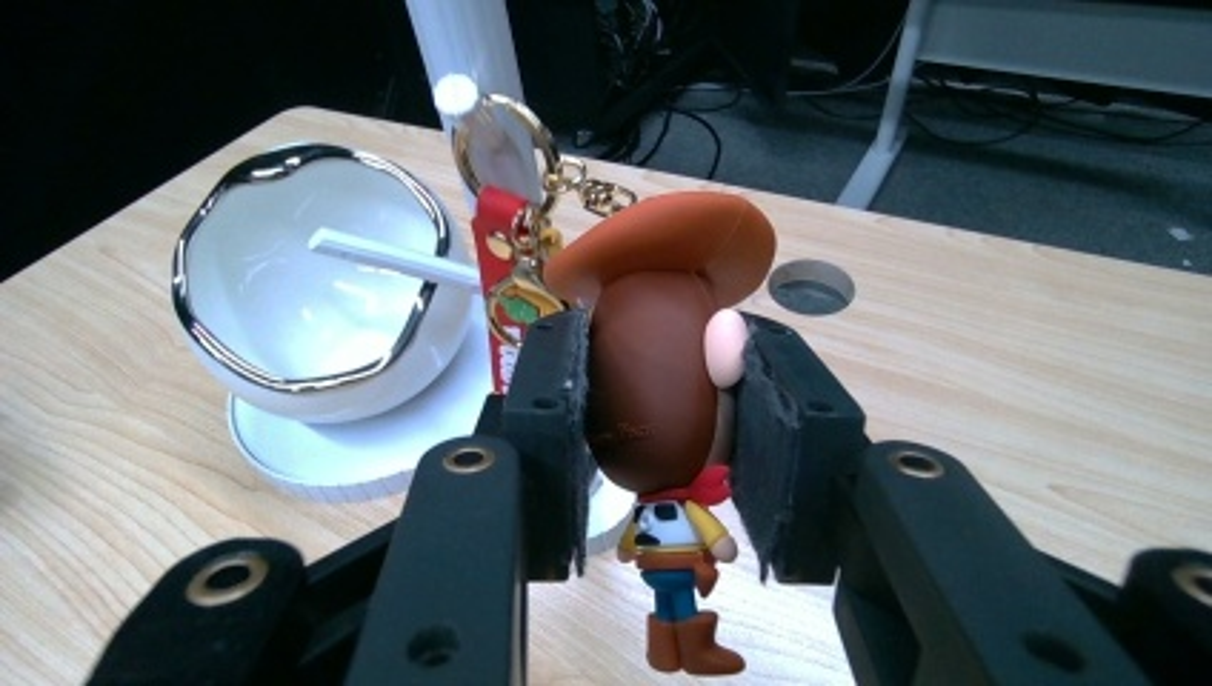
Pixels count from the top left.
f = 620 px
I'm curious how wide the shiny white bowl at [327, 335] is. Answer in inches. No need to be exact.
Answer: 5
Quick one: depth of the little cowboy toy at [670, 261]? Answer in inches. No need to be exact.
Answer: 4
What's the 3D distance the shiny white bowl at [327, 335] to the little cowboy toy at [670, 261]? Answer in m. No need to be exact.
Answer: 0.29
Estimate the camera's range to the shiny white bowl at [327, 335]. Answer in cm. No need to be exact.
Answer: 34
